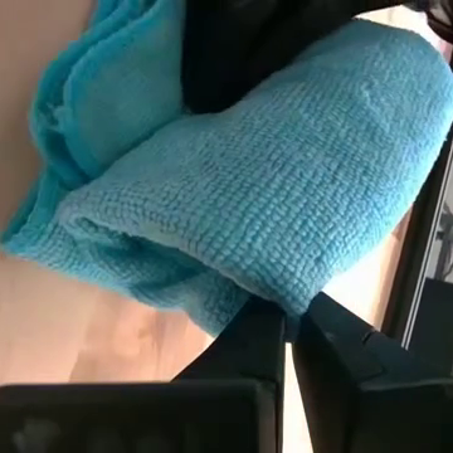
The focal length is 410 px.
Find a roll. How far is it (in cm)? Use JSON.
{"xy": [272, 176], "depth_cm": 9.3}
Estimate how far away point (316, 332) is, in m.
0.078
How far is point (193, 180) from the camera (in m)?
0.093
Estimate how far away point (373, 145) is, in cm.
10.3
